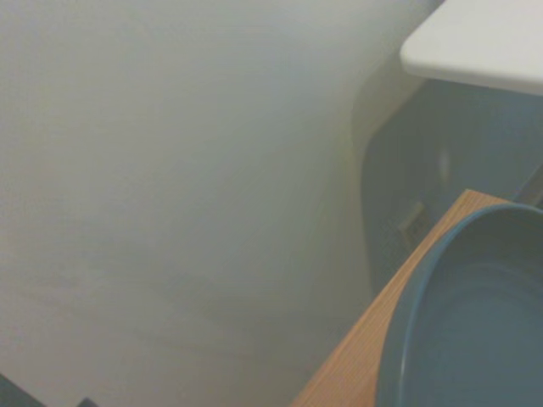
The spot at (231, 241) is at a depth of 27 in.
By my estimate, the spot at (38, 359) is 22 in from the camera.
From where the picture was taken, the spot at (261, 41) is about 24 in away.
The range from the camera to the spot at (537, 153) is 49 in.
By my estimate, the spot at (219, 376) is 30 in from the camera.
Straight-line distance, the spot at (387, 178) to the spot at (219, 376): 16 in.
The camera's distance to the spot at (316, 205) comes out to 31 in.
